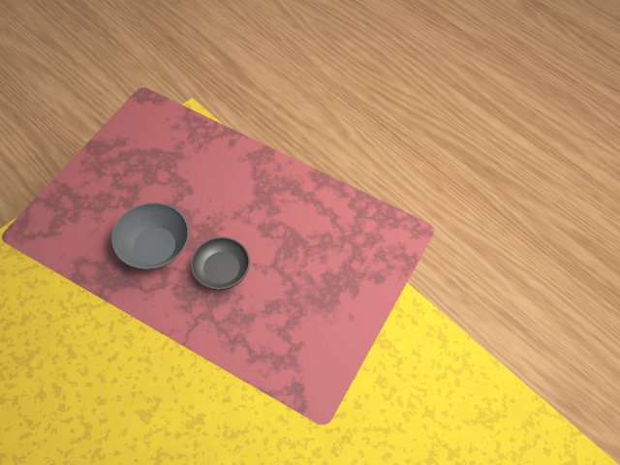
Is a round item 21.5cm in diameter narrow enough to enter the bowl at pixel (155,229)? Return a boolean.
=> false
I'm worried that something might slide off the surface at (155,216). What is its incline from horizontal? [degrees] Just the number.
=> 52
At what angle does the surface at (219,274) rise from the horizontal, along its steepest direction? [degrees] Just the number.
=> 0
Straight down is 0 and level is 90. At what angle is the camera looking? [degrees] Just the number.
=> 30
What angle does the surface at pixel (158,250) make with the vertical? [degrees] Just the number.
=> 90
